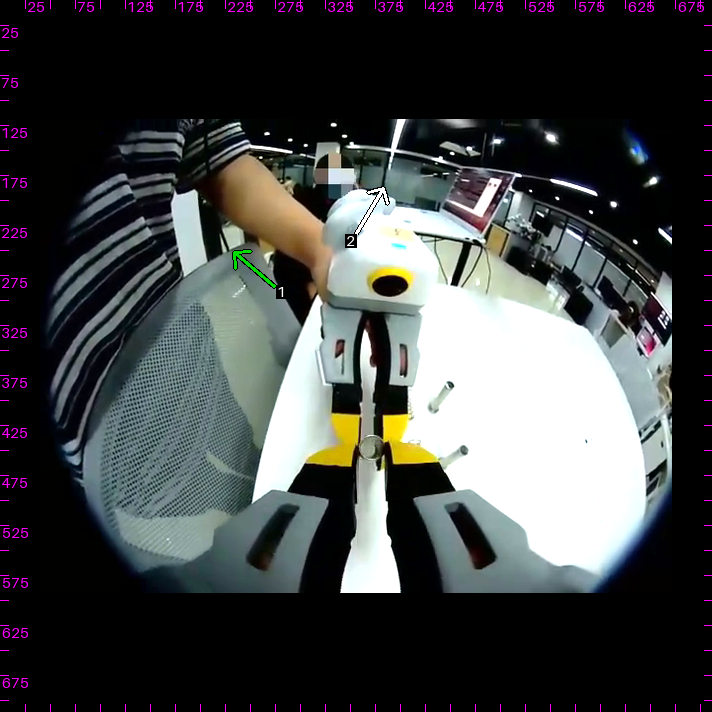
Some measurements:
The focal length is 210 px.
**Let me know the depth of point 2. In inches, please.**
roughly 151 inches

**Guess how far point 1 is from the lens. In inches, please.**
roughly 9 inches

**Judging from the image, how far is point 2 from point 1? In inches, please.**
roughly 207 inches

